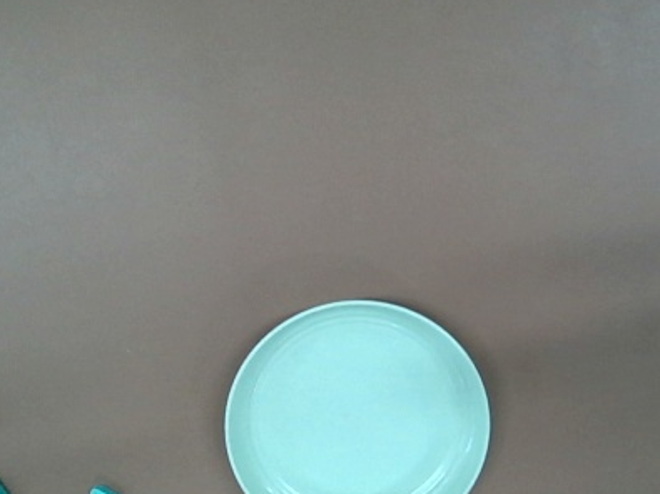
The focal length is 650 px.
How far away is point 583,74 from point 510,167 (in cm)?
8.3

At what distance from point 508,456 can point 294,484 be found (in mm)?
171

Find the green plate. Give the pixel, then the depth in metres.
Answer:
(356,424), 0.494 metres

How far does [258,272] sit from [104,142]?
14.5 centimetres

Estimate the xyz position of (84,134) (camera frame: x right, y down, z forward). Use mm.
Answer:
(-178, -81, 479)

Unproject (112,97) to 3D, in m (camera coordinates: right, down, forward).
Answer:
(-0.156, -0.106, 0.476)

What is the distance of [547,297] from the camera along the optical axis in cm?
48.5

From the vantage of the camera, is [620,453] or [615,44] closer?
[615,44]

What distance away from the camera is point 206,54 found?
0.47 meters

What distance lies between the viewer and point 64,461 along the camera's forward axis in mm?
506

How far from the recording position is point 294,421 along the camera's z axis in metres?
0.49

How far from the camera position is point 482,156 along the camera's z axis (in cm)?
47.5

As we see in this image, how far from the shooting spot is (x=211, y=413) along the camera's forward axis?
0.50m

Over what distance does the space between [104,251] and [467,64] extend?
0.978ft

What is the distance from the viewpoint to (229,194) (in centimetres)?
48.2

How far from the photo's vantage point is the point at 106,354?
49.6cm
